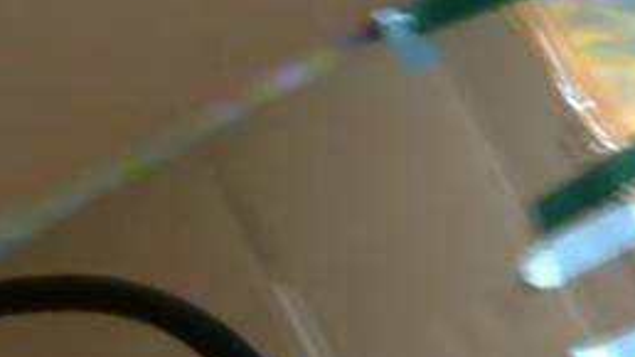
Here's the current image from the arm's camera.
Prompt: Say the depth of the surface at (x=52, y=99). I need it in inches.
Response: 30.3 in.

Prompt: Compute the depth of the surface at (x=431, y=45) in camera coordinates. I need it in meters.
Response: 1.013 m.

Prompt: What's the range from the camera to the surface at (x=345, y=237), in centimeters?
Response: 98.1 cm.

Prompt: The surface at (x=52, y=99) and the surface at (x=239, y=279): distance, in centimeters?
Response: 32.9 cm.

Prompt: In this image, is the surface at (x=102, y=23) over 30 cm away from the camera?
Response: Yes.

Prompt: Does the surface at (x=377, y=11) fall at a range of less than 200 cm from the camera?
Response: Yes.

